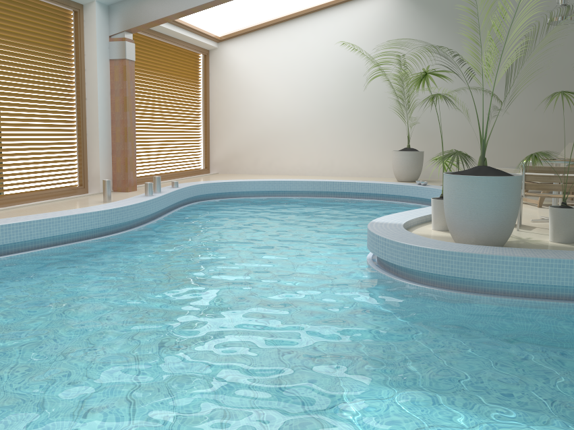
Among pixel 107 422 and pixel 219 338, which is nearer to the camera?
pixel 107 422

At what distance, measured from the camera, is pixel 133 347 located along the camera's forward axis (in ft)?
11.4

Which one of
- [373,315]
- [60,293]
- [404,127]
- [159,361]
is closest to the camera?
[159,361]

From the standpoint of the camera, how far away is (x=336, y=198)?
38.3 feet

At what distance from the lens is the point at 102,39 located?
9.49 meters

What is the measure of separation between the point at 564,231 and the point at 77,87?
732 centimetres

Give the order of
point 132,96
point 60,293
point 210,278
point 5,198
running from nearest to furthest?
point 60,293 → point 210,278 → point 5,198 → point 132,96

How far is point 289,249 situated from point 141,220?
2.63 metres

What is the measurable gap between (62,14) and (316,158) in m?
6.72

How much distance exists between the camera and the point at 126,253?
6.20 metres

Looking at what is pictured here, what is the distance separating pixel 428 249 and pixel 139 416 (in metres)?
2.93

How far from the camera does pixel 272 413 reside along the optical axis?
2.70 metres

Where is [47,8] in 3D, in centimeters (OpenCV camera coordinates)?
(-361, -311, 882)

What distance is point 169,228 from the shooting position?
307 inches

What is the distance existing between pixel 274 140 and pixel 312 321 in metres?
10.6

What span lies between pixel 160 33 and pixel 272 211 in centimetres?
488

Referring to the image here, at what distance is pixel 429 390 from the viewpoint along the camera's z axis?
117 inches

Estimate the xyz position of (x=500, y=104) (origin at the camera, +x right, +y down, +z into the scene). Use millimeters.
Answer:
(4595, -2374, 12959)

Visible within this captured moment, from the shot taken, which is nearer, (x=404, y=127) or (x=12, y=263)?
(x=12, y=263)

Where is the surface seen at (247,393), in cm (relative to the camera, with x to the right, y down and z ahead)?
(-19, 86, 290)

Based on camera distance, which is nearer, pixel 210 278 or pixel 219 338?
pixel 219 338

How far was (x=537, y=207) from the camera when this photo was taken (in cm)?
832

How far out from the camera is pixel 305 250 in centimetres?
645
